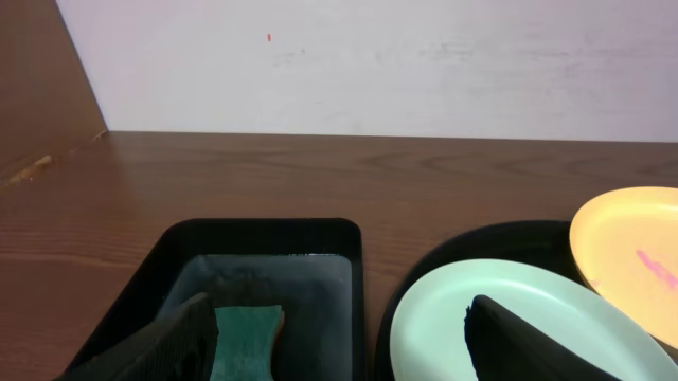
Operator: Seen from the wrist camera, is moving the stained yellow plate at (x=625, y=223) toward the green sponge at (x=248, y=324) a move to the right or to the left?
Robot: left
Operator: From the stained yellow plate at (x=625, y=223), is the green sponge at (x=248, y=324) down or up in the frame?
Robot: down
